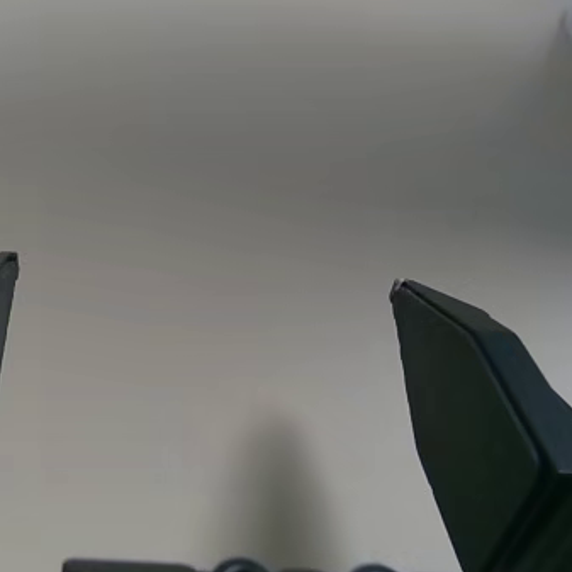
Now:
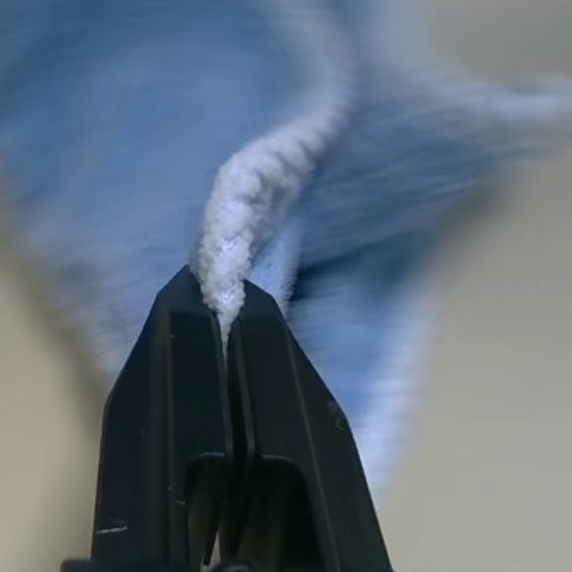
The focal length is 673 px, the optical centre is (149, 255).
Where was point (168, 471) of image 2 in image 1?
on the gripper
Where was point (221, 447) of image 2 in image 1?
on the gripper
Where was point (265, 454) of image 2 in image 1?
on the gripper
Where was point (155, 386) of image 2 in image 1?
on the gripper
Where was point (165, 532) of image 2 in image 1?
on the gripper
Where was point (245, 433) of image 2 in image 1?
on the gripper
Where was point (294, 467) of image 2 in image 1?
on the gripper
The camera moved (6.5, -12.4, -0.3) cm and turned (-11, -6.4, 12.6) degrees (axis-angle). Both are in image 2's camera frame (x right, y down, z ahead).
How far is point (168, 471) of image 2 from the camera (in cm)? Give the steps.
Same point in image 1: it moves with the camera, so can't triangulate
Depth ≈ 7.8 cm
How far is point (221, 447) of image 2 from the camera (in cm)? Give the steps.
Same point in image 1: it moves with the camera, so can't triangulate
Depth ≈ 8.2 cm
